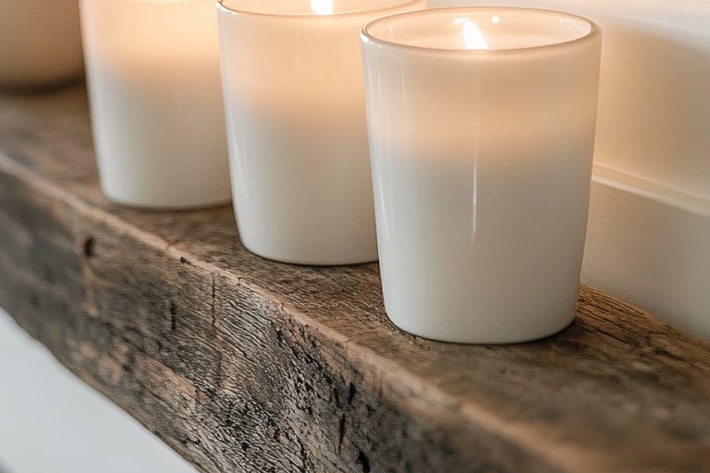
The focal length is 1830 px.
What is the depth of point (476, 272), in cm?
60.4
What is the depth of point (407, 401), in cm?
58.5
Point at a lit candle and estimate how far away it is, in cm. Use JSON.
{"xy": [482, 168], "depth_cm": 59.5}
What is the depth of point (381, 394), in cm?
59.4
